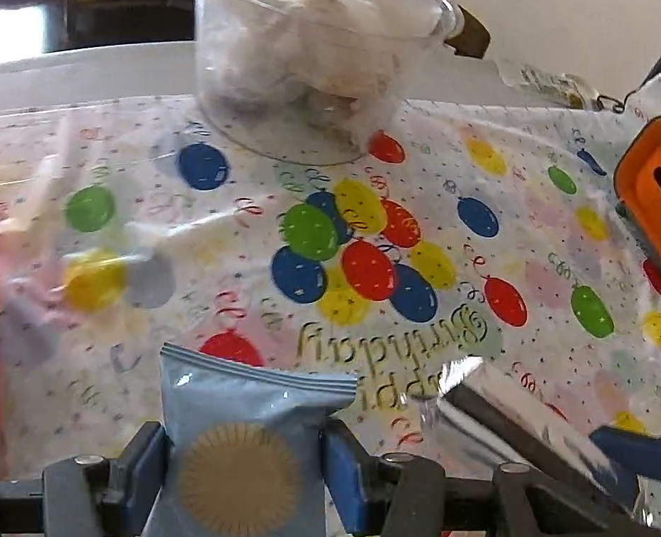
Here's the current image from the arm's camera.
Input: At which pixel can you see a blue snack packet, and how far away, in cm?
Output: <242, 466>, 13.3 cm
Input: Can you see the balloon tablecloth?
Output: yep
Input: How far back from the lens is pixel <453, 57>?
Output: 68.6 cm
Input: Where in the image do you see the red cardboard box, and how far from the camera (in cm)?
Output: I can't tell, because I don't see any red cardboard box.
